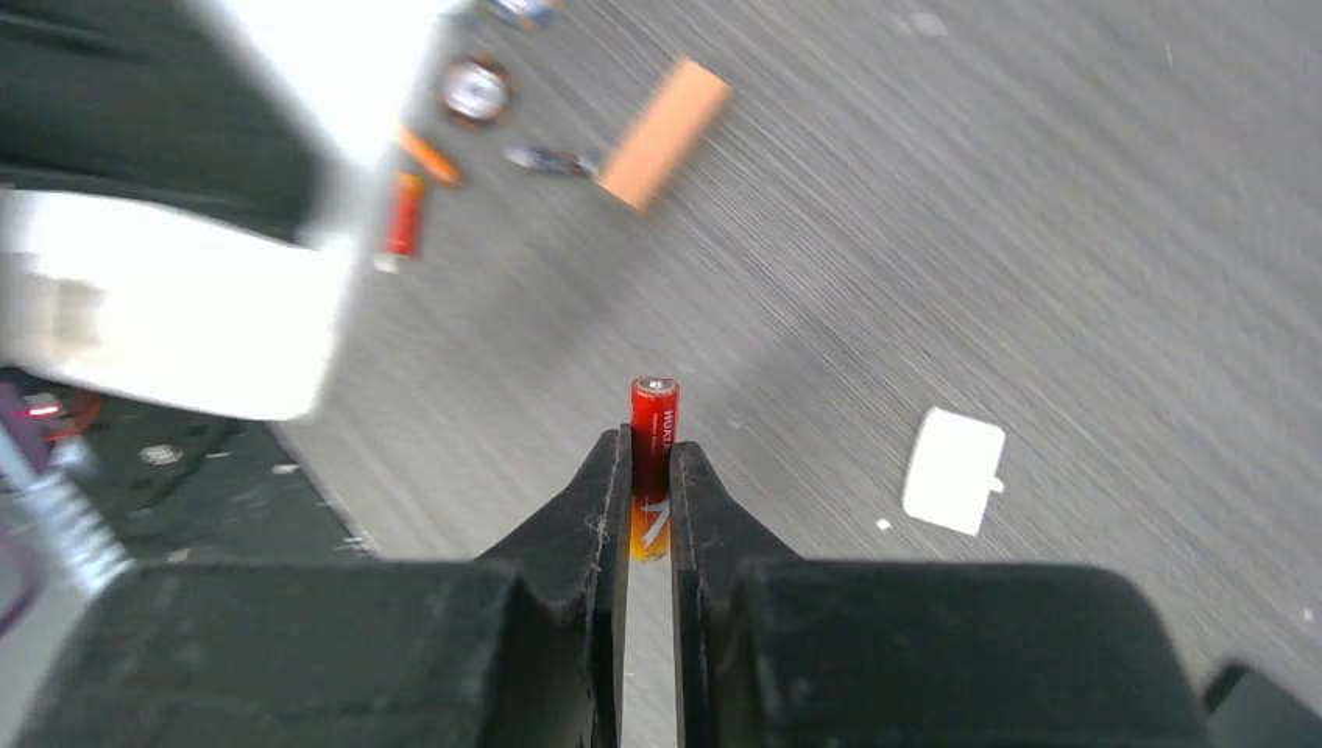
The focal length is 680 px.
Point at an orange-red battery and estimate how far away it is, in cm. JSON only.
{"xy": [653, 396], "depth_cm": 14.1}
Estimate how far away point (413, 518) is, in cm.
33.2
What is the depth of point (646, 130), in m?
0.324
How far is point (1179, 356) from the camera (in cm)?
29.5
